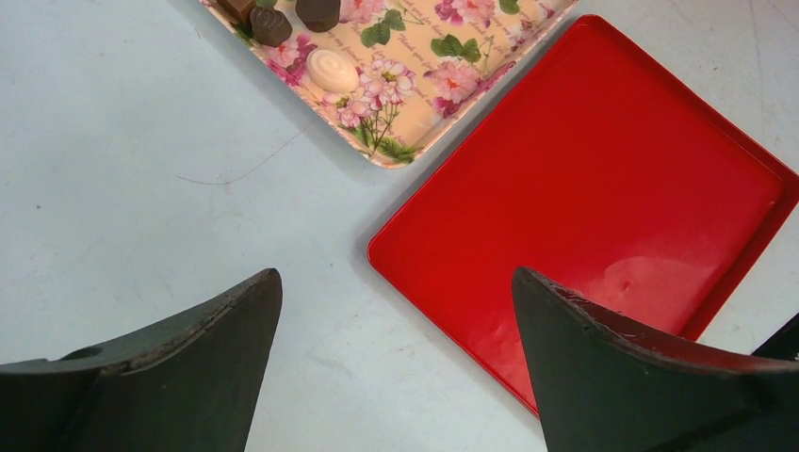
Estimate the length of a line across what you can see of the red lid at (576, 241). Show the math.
Actual size ≈ 24.9 cm
Endpoints: (473, 356), (703, 101)
Apparent size = √((703 - 473)² + (356 - 101)²) = 343 px
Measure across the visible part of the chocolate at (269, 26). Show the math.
Actual size ≈ 2.7 cm
Endpoints: (252, 26), (291, 26)
Apparent size = 291 - 252 = 39 px
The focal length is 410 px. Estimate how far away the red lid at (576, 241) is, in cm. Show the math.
Distance from the camera = focal length · actual size / apparent size = 410 · 24.9 / 343 = 29.8 cm
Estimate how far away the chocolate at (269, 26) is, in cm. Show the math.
Distance from the camera = focal length · actual size / apparent size = 410 · 2.7 / 39 = 28.4 cm
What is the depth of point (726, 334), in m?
0.273
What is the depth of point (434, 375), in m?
0.262
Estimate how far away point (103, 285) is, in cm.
26.4
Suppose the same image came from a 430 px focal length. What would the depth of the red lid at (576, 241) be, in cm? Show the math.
Distance from the camera = focal length · actual size / apparent size = 430 · 24.9 / 343 = 31.2 cm
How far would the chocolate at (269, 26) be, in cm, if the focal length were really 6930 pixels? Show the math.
Distance from the camera = focal length · actual size / apparent size = 6930 · 2.7 / 39 = 479.8 cm
